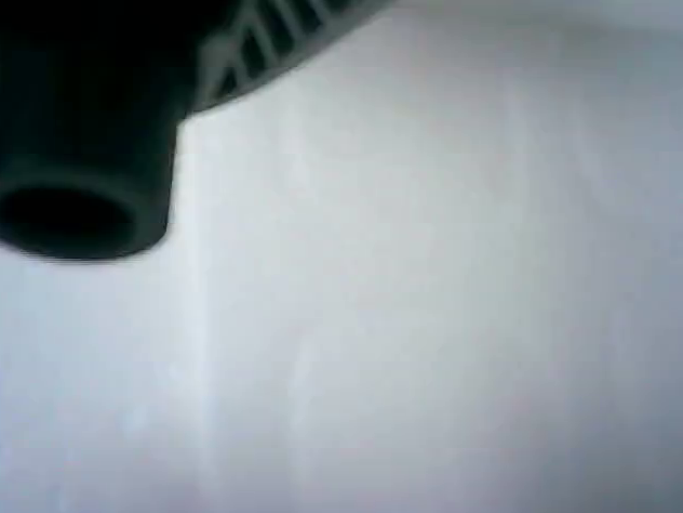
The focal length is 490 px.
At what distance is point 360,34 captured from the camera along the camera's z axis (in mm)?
182

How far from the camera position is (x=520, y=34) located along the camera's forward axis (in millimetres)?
181

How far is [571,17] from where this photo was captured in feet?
0.585

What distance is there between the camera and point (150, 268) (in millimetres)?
224

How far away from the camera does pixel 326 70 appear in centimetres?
18.8

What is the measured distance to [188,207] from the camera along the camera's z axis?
21.2 cm

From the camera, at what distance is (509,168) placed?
0.659 ft

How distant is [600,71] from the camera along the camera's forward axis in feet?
0.608
